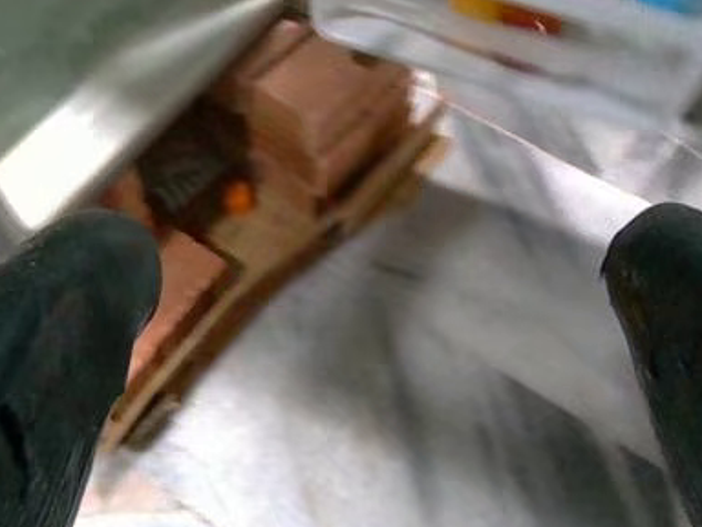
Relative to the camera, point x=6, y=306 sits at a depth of 0.069 m.
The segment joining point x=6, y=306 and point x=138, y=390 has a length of 0.730 m.
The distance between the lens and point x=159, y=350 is 0.785 m.
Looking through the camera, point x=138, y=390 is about 0.763 m away.
